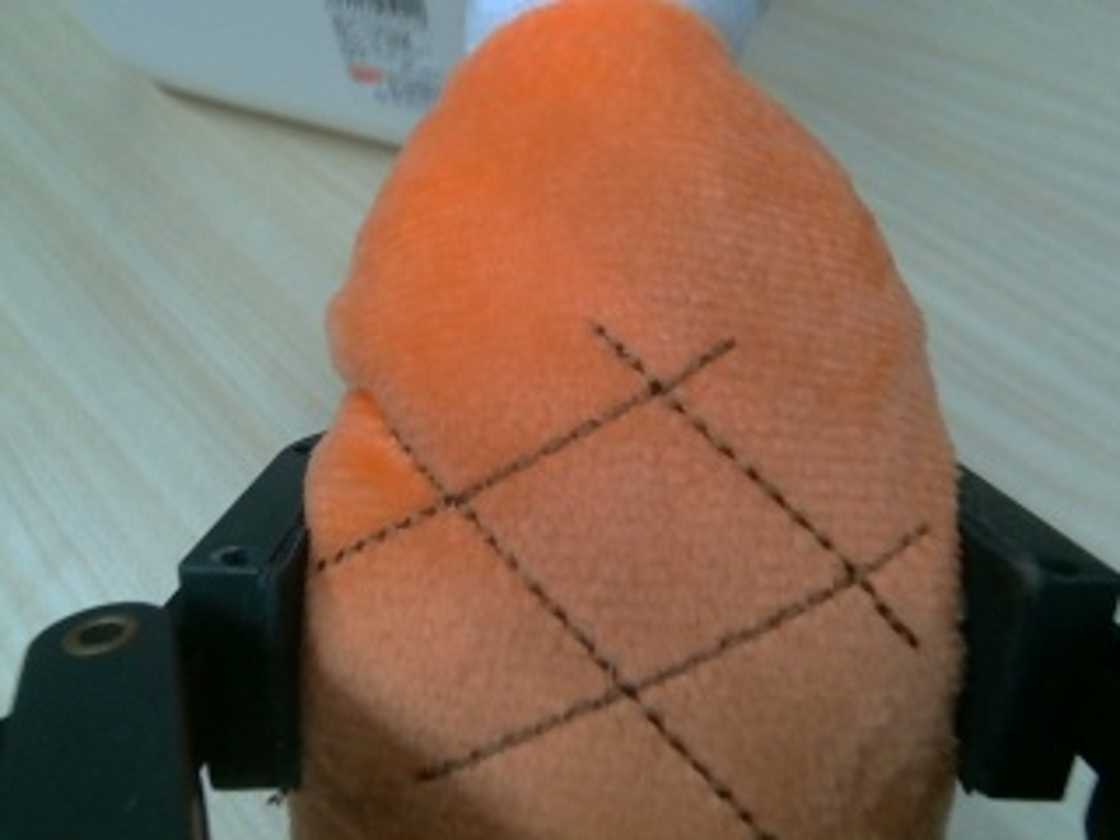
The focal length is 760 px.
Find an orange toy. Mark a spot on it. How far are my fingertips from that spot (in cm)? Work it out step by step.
Where the fingertips would meet: at (590, 478), depth ≈ 11.2 cm
Orange toy: at (631, 586), depth ≈ 6.5 cm
Forward = object depth - fingertip depth = 6.5 - 11.2 = -4.7 cm
Right of the fingertips ≈ 0.0 cm
Down from the fingertips ≈ 0.6 cm
Straight-line distance = √(forward² + right² + down²) = √((-4.7)² + 0.0² + 0.6²) = 4.7 cm
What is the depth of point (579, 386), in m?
0.067
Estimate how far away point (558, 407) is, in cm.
6.7
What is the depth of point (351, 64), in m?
0.191
